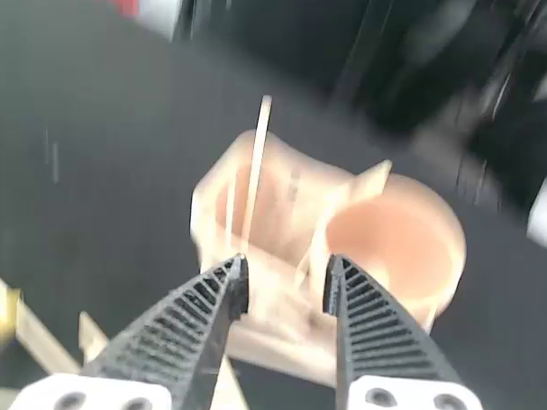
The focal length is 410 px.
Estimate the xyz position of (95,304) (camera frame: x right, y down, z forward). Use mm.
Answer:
(-152, 85, 353)

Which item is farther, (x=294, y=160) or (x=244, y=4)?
(x=244, y=4)

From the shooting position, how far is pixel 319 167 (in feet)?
1.451

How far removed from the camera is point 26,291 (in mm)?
351

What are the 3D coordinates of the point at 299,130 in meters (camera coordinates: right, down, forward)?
(0.030, -0.085, 0.462)

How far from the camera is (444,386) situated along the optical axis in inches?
3.07

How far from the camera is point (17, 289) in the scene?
0.351 m

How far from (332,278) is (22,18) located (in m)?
0.551

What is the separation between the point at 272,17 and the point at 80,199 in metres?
0.432

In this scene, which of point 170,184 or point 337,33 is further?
point 337,33

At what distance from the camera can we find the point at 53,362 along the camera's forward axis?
33.1cm

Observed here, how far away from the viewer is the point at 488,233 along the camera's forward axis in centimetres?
42.5

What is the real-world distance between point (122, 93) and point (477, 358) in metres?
0.446

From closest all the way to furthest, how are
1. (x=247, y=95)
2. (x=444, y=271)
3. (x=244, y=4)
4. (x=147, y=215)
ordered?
(x=444, y=271)
(x=147, y=215)
(x=247, y=95)
(x=244, y=4)

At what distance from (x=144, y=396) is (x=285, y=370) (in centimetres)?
29.5

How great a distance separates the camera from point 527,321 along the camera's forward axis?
1.277 ft

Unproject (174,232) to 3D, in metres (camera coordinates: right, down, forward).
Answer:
(-0.094, 0.027, 0.390)

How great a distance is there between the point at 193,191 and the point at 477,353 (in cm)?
30.5

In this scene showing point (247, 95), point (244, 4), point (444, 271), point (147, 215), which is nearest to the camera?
point (444, 271)

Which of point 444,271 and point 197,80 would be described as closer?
point 444,271

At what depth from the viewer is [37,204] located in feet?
1.272

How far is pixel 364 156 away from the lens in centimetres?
45.5

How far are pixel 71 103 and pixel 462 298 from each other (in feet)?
1.470
